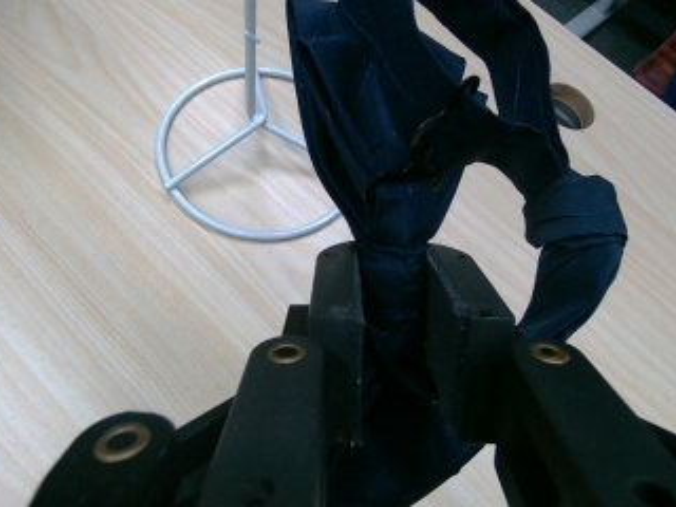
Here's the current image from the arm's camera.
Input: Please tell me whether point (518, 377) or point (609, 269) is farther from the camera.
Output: The farther one is point (609, 269).
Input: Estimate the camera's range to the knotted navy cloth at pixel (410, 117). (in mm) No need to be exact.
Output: About 96 millimetres.
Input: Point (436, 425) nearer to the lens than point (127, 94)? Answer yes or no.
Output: Yes.
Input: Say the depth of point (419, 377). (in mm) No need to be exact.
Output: 101 millimetres.
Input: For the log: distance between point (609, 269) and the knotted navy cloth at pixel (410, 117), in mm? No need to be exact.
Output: Just about 52 millimetres.
